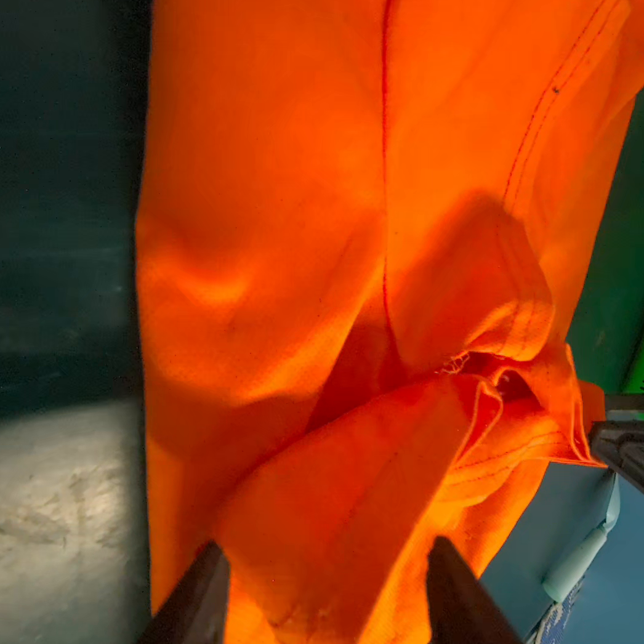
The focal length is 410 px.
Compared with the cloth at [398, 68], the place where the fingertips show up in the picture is lower.
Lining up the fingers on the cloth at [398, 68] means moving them 2.1 centimetres to the right and 9.2 centimetres up.
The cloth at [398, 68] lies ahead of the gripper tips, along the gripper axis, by 6.2 centimetres.
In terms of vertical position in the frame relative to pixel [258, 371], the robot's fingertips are further down.
